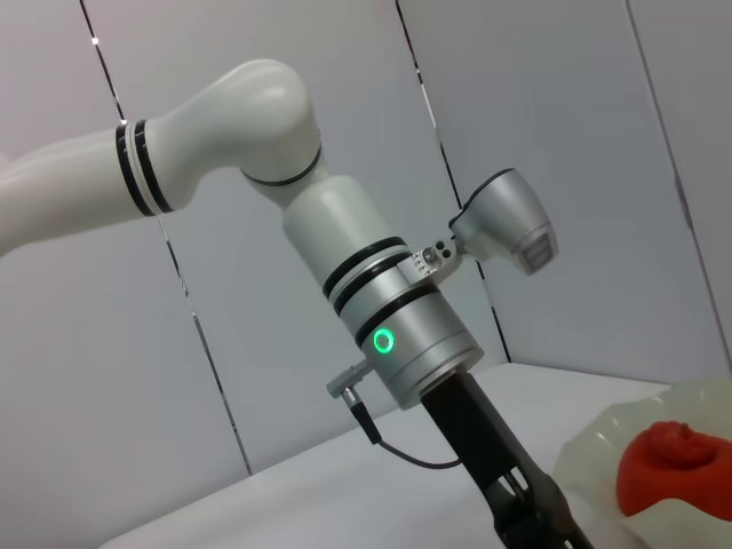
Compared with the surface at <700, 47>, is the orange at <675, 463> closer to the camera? Yes
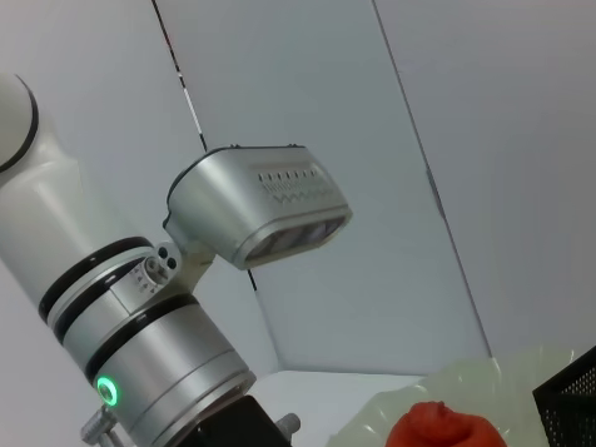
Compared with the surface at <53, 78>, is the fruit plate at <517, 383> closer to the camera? Yes
